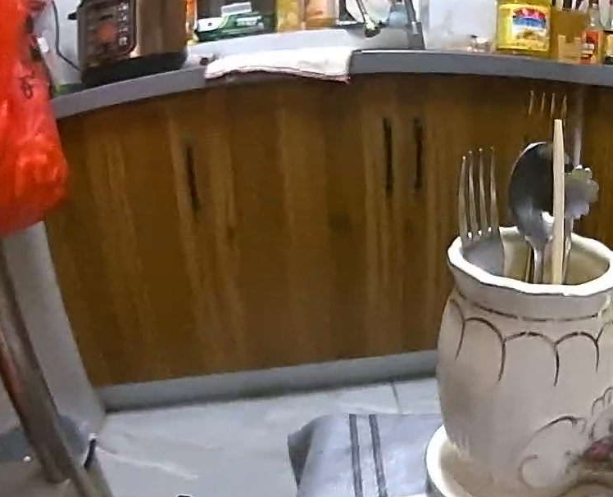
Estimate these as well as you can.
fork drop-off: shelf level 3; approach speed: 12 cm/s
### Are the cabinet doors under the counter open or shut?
They are shut.

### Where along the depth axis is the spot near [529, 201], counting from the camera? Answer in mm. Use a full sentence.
Along the camera's viewing axis, the spot near [529, 201] is 235 mm out.

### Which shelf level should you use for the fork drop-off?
The fork should go on shelf level 3.

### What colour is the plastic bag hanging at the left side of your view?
Bright red

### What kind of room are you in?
You are in a kitchen with a counter and cabinets.

